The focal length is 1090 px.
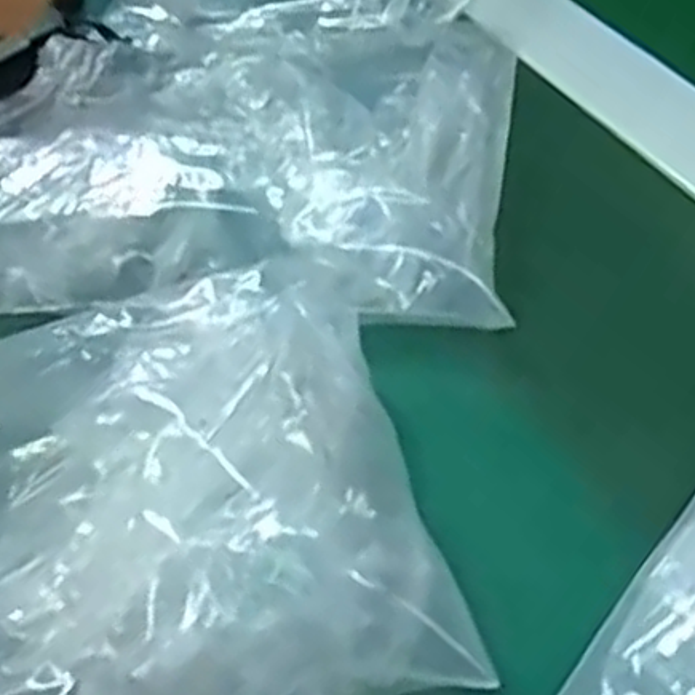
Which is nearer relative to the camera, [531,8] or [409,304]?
[409,304]

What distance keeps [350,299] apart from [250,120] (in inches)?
5.70

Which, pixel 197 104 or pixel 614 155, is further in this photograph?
pixel 614 155

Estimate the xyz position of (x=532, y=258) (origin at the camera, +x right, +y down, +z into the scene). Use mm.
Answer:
(109, -53, 643)

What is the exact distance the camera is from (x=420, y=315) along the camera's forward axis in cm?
42.1

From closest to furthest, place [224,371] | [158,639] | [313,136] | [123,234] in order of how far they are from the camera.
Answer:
1. [158,639]
2. [224,371]
3. [123,234]
4. [313,136]

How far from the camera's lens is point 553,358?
67.4 centimetres

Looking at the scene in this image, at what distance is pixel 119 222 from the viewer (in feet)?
1.47

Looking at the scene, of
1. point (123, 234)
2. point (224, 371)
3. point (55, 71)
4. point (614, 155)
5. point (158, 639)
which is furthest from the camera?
point (614, 155)

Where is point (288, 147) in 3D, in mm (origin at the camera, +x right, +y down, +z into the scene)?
(-27, -91, 500)

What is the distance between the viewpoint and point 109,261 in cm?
45.7

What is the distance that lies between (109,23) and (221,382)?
1.094 ft

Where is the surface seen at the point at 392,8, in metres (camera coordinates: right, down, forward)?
(0.024, -0.182, 0.587)

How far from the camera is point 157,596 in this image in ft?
0.99

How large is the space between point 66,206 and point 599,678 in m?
0.28

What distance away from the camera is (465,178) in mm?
463

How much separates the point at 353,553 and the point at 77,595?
0.09 metres

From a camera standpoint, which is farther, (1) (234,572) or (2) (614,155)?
(2) (614,155)

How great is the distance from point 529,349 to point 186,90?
0.883 feet

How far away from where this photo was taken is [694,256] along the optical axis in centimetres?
67.3

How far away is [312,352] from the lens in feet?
1.19

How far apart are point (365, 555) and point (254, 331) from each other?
0.09m

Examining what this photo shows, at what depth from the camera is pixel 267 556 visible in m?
0.30
